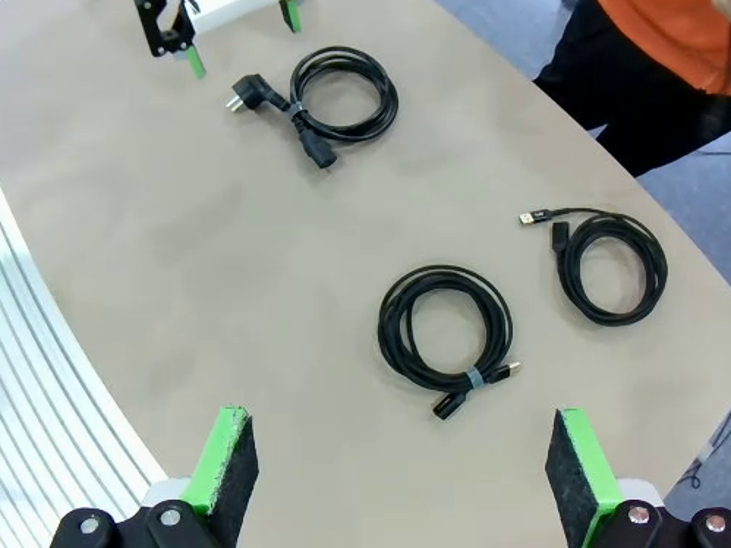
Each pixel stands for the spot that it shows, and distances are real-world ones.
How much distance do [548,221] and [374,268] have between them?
198 millimetres

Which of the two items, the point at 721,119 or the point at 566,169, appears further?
the point at 721,119

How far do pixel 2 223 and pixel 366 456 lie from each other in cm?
68.1

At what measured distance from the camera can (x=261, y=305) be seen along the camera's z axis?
0.521 metres

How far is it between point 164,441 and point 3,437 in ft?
1.178

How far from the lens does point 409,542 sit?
45.3 cm

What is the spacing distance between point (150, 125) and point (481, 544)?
58.8 cm

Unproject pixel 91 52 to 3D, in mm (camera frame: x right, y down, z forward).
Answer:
(-385, -311, 626)

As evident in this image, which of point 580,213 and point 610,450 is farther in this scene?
point 580,213

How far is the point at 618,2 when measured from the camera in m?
0.620

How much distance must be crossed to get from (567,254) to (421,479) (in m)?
0.271

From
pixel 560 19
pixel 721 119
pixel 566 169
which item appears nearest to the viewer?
pixel 566 169

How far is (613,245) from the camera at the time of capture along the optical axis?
54.3 centimetres

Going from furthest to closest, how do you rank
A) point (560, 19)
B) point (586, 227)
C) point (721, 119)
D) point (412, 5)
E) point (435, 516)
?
point (560, 19)
point (721, 119)
point (412, 5)
point (586, 227)
point (435, 516)

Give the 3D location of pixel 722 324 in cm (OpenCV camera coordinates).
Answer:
(41.5, 5.7, 51.4)

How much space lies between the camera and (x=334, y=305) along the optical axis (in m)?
0.522

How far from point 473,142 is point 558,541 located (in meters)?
0.437

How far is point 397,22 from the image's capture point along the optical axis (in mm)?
634

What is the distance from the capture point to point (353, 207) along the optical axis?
55.3cm

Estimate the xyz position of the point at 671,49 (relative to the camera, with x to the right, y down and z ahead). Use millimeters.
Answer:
(425, -318, 606)

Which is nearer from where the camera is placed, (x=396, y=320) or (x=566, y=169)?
(x=396, y=320)

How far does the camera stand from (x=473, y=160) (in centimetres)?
57.2

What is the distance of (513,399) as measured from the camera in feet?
1.620
